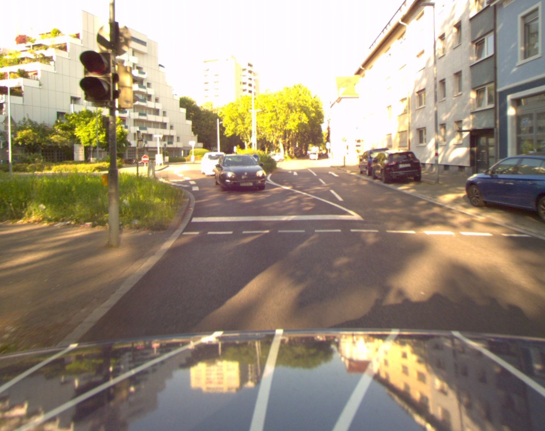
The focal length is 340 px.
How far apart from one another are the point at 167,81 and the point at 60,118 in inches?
1164

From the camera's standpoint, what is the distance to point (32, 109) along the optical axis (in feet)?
159

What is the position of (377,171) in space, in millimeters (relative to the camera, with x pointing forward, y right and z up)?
(18466, 5823, 2420)

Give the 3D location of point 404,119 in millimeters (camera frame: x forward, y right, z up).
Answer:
(27497, 11191, 8072)

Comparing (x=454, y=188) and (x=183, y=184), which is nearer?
(x=454, y=188)

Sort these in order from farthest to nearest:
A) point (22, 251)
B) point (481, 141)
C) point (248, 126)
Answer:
1. point (248, 126)
2. point (481, 141)
3. point (22, 251)

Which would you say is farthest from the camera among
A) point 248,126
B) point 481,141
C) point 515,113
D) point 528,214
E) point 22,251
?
point 248,126

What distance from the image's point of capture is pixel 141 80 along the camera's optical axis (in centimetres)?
6733

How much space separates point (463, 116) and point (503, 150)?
397 cm

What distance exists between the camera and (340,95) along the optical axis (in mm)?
64532

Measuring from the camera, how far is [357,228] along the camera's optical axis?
768cm

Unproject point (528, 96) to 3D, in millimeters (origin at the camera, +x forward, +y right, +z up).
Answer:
(12708, 10192, 4671)

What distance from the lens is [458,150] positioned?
61.5ft

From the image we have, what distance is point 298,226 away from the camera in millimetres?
7853

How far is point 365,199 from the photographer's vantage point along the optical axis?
12.1 metres

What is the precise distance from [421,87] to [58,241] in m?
24.3

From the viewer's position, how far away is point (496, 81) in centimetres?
1460

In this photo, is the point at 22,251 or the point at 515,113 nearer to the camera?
the point at 22,251

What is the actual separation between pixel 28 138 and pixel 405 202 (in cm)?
4561

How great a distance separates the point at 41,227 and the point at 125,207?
5.80ft

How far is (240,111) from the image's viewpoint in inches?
2659

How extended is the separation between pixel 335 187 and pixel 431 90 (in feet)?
38.7

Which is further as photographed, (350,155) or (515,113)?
(350,155)
